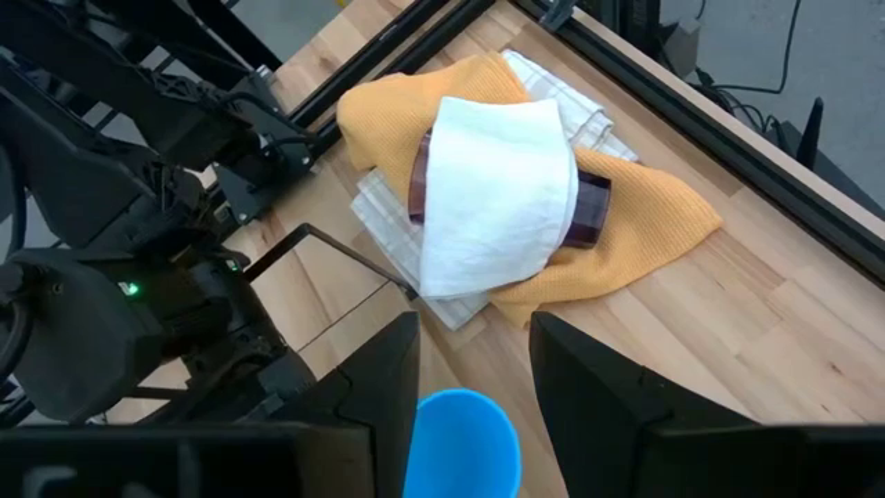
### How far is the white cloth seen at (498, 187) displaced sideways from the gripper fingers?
3.6 centimetres right

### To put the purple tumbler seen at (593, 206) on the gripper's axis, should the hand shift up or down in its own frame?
Down

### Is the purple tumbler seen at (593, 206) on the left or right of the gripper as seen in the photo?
Right

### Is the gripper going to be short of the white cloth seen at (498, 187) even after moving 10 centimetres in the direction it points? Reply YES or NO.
YES

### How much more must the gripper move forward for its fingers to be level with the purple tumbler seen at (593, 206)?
25.3 centimetres

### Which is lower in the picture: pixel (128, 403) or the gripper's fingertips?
Pixel (128, 403)

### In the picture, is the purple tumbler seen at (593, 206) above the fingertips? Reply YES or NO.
YES

